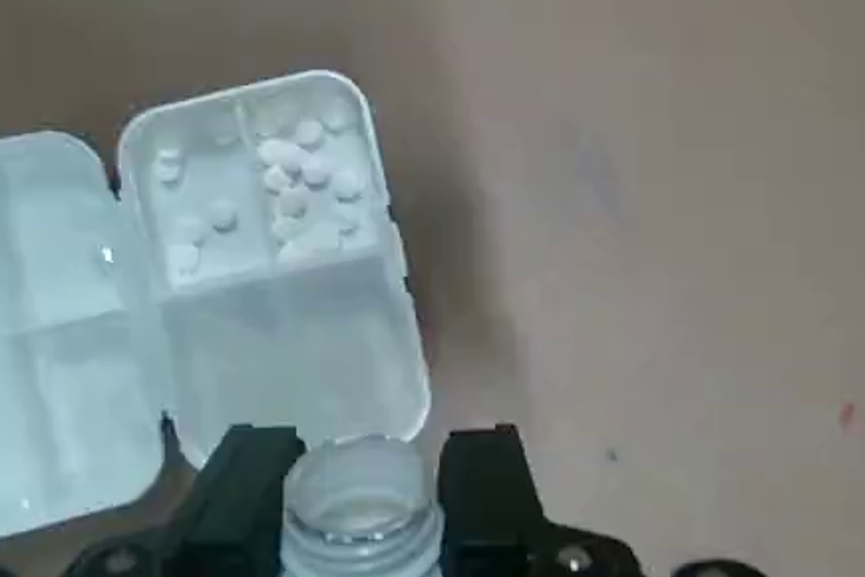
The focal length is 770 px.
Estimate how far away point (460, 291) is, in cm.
24.0
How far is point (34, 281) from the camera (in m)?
0.220
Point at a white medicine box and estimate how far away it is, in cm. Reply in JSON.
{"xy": [32, 313], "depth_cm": 22.0}
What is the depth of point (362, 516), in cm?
11.8
